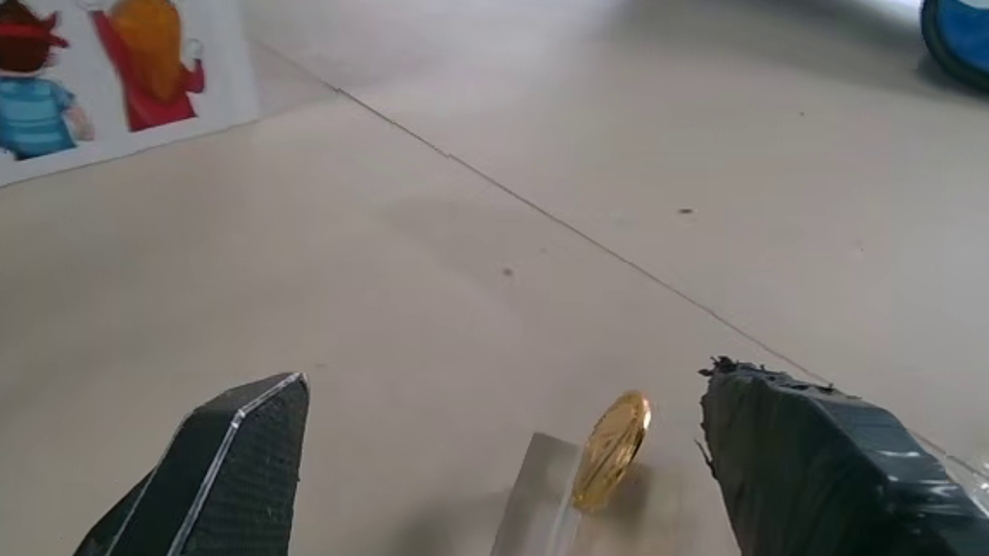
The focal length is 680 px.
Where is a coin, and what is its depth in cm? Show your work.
Position in the image: (613, 448)
Edge pixels: (580, 510), (638, 393)
Apparent span = sqrt((638 - 580)^2 + (510 - 393)^2) = 131 px
Actual span ≈ 2.6 cm
Depth = focal length * actual span / apparent span = 680 * 2.6 / 131 = 13.5 cm
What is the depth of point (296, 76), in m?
0.268
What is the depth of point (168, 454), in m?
0.071
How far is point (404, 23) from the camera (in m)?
0.309
